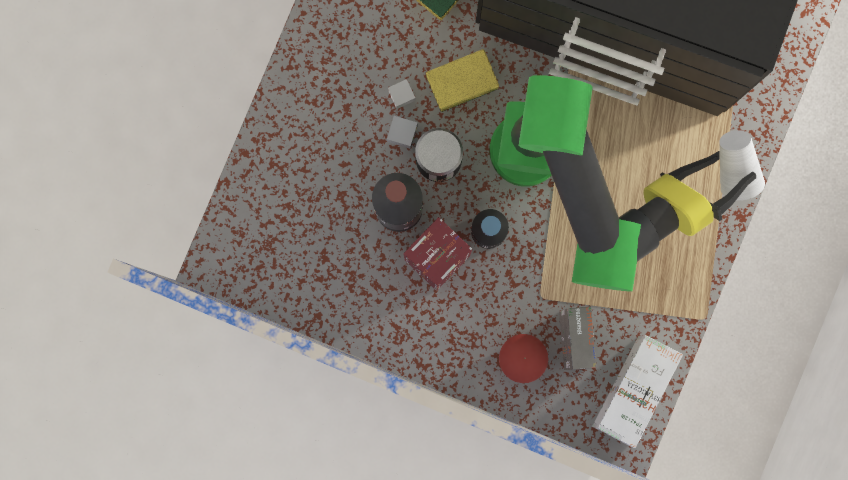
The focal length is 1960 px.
(1) What's the camera's distance to the spot at pixel (134,415) in m? Answer in JSON.
Solution: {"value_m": 3.95}
(2) Tell me how far into the scene the cup at (739,164) sits, measured from the camera. [m] Answer in JSON.
Solution: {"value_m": 2.85}
(3) In three-dimensional space, how far apart are the box at (577,338) and the spot at pixel (556,55) in m? Answer in JSON.
Solution: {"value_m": 0.47}
